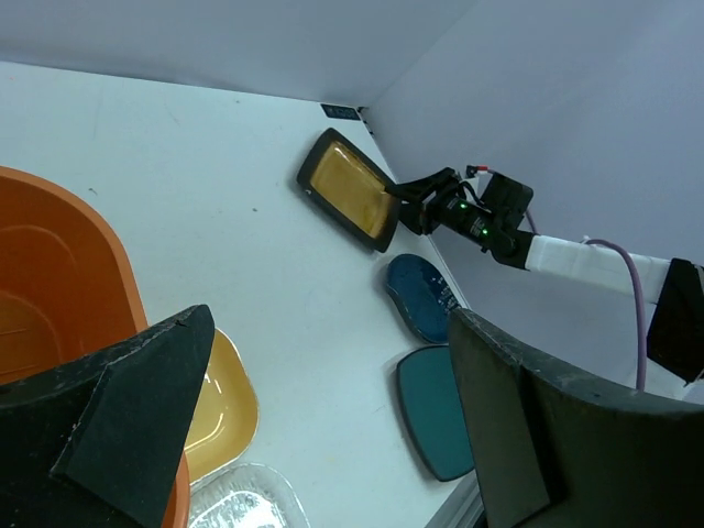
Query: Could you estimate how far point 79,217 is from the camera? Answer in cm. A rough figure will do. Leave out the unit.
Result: 28
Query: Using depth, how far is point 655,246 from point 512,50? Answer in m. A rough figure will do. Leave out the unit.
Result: 0.42
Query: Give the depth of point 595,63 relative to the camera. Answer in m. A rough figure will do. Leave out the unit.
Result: 0.70
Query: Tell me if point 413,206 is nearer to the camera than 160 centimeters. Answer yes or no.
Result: Yes.
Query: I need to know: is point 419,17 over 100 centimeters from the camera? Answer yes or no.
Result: No.
